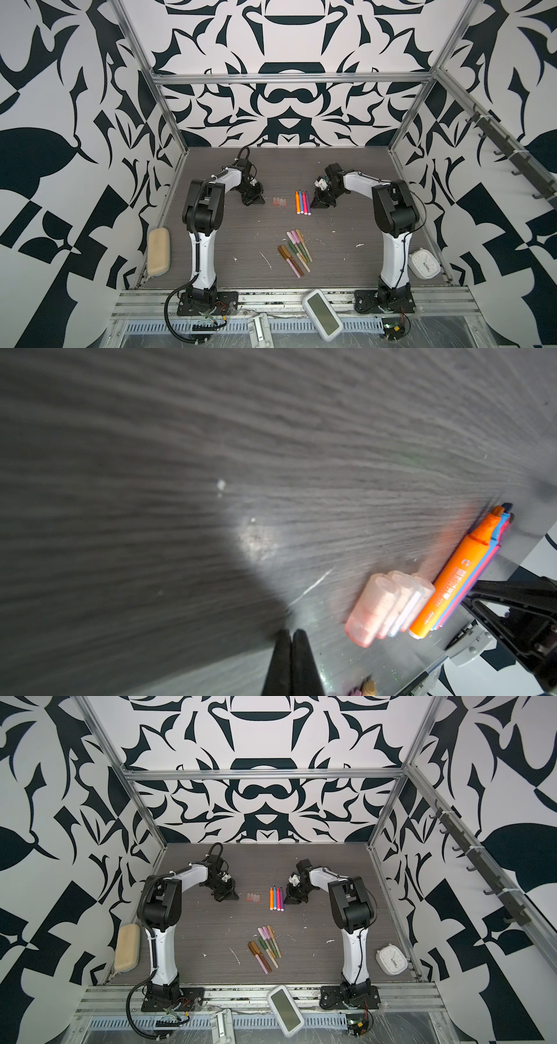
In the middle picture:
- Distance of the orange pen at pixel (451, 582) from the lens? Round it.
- 17 centimetres.
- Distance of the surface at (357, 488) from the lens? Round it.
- 7 centimetres.
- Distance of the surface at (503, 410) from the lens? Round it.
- 9 centimetres.
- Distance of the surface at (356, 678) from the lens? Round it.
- 21 centimetres.
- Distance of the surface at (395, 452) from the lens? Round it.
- 7 centimetres.
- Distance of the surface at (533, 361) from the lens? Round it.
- 9 centimetres.
